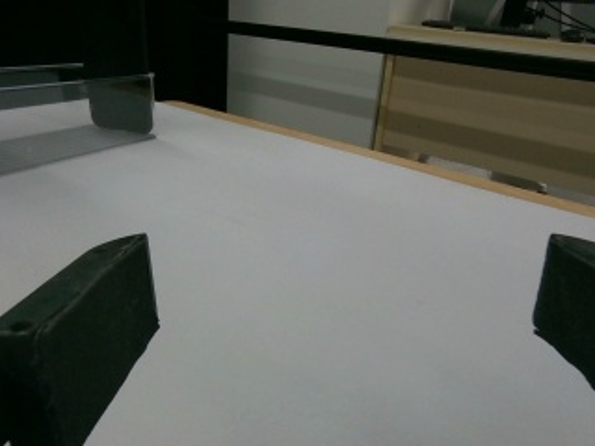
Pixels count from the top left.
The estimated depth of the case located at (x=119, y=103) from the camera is 43.8 cm.
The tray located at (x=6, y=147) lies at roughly 36.2 cm from the camera.
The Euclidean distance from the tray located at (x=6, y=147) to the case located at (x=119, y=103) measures 11.9 cm.
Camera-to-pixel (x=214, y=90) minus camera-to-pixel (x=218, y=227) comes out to 127.3 cm.
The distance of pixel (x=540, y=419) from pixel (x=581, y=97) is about 130.0 cm.
